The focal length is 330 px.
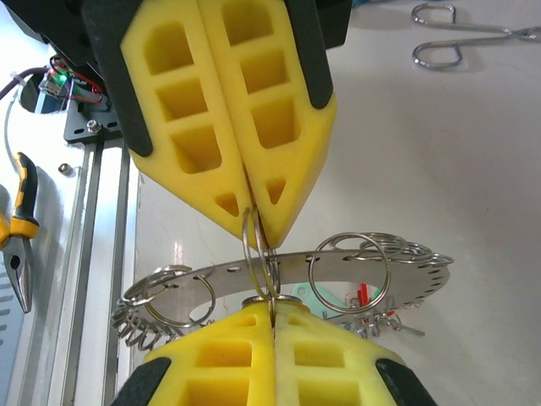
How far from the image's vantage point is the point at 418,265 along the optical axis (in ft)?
0.38

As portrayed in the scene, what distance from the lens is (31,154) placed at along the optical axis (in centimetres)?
33.6

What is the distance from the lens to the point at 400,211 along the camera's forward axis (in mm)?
262

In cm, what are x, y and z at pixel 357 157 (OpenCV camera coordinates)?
(7.8, -3.9, 29.0)

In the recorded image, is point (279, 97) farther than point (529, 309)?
No

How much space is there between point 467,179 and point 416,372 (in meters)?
0.15

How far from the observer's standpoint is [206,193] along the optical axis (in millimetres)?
81

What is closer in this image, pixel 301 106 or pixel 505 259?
pixel 301 106

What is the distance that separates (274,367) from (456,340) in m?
0.20

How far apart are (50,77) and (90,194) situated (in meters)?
0.14

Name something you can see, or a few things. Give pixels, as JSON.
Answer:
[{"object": "keyring", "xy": [338, 268]}]

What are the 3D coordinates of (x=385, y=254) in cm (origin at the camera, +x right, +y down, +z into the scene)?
(4.0, 1.7, 11.3)

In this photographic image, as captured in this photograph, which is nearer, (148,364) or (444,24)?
(148,364)

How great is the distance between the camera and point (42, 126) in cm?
35.3

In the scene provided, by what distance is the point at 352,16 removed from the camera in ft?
1.25

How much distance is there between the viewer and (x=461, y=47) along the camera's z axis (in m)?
0.34

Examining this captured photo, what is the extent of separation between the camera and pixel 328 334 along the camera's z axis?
0.07 m
